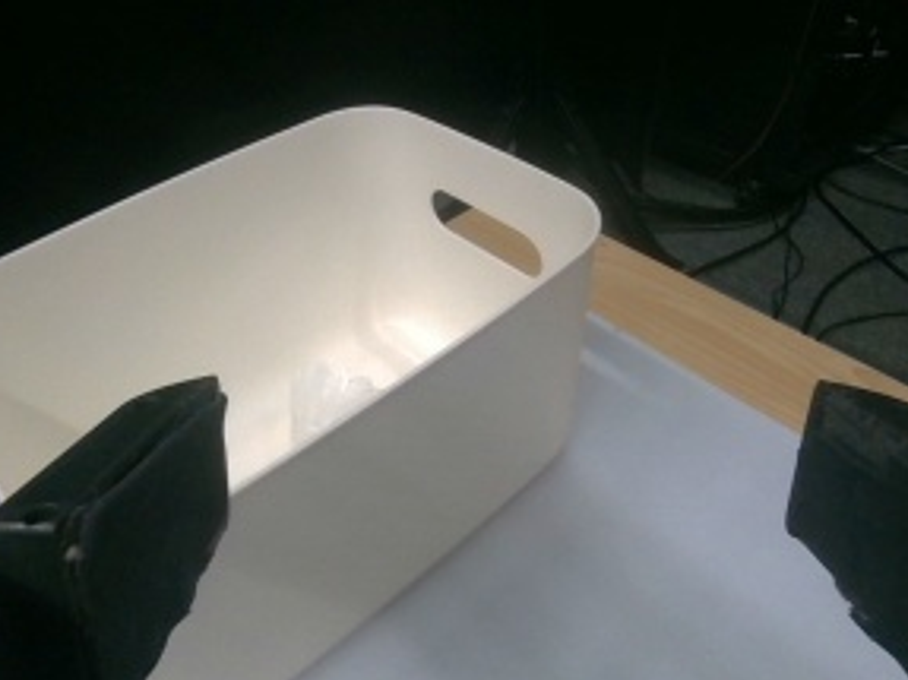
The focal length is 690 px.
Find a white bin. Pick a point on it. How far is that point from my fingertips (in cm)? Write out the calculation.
Where the fingertips would meet: at (492, 418), depth ≈ 11.2 cm
White bin: at (279, 270), depth ≈ 39.8 cm
Ahead = object depth − fingertip depth = 39.8 − 11.2 = 28.6 cm
Right of the fingertips ≈ -10.0 cm
Down from the fingertips ≈ -6.9 cm
Total distance = √(ahead² + right² + down²) = √(28.6² + (-10.0)² + (-6.9)²) = 31.1 cm
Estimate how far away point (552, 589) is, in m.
0.33
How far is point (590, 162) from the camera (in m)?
1.50
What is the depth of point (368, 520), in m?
0.26
